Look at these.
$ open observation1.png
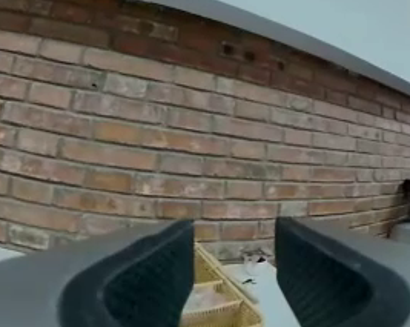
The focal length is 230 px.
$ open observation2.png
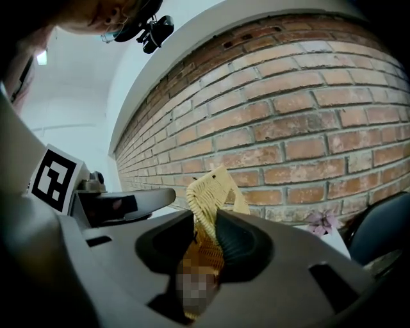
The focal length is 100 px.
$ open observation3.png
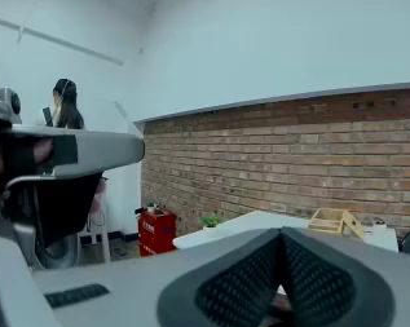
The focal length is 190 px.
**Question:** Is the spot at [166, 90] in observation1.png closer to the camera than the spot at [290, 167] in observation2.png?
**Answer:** no

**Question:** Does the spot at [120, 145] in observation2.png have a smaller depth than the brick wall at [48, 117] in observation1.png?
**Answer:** no

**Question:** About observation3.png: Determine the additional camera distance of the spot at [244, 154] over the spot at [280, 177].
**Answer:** 7.7 inches

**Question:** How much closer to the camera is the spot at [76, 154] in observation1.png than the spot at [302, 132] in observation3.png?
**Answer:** 17.0 inches

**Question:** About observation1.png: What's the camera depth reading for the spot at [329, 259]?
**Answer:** 3.0 inches

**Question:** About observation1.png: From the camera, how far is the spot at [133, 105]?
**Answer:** 21.9 inches

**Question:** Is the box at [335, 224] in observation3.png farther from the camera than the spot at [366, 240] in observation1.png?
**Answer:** yes

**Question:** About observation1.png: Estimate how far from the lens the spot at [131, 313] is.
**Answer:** 3.1 inches

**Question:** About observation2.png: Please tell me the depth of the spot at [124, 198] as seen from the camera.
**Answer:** 3.3 inches

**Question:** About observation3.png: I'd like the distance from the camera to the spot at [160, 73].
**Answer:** 74.5 inches

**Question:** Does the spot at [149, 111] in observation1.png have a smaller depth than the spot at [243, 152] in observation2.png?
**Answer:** no

